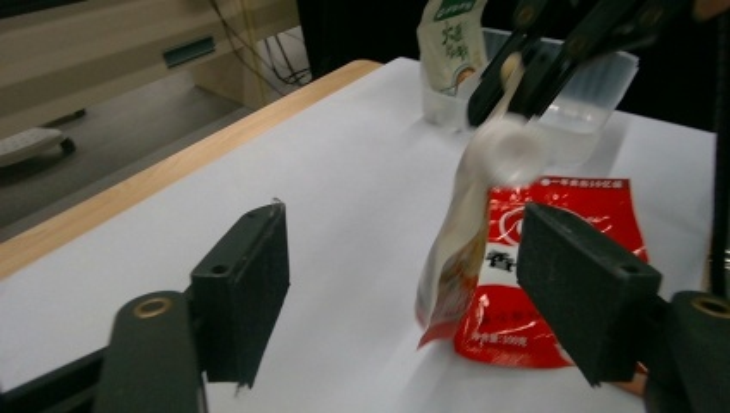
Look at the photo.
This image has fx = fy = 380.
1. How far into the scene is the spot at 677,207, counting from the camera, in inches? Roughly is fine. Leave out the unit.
15
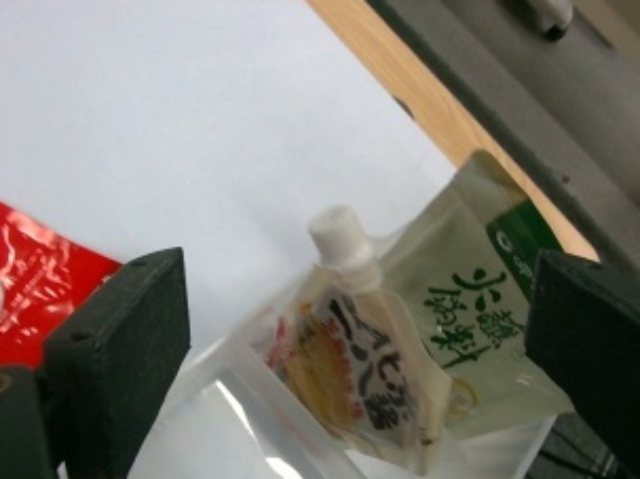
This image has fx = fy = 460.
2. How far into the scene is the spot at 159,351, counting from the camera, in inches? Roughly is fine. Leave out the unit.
3
